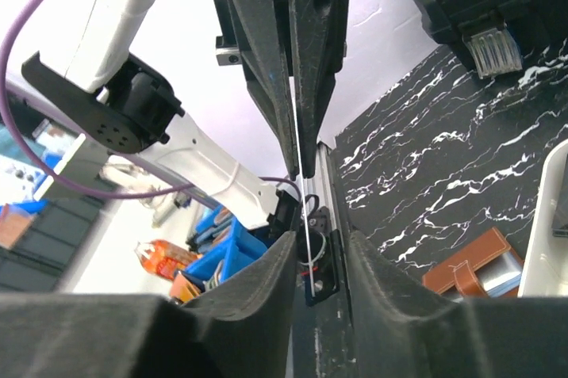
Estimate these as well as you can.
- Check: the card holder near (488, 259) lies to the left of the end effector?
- no
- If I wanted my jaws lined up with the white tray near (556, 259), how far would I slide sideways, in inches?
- Maybe 8.4in right.
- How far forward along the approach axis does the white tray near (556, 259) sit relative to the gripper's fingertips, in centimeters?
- It's 7.1cm.
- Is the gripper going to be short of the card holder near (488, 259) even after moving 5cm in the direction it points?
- yes
